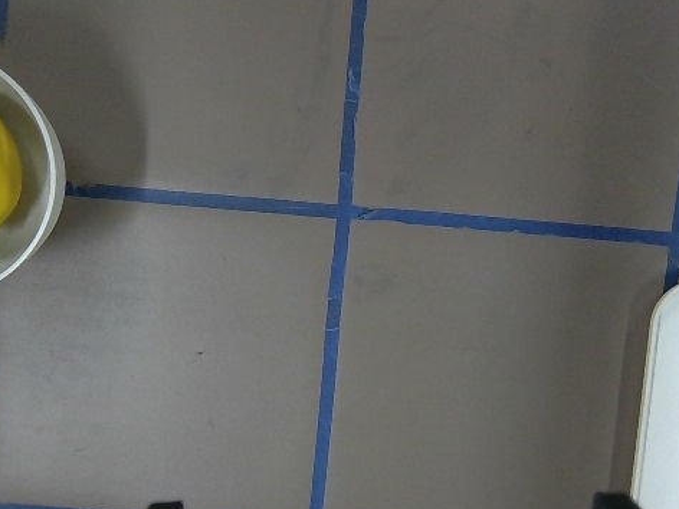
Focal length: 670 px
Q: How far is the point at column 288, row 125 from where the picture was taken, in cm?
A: 46.8 cm
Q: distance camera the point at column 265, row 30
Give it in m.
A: 0.462 m
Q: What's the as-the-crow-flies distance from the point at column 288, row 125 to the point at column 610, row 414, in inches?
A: 12.4 in
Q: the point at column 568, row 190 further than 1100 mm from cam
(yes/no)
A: no
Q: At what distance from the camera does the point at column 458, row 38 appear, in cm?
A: 46.5 cm
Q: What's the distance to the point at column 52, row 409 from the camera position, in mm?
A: 483 mm
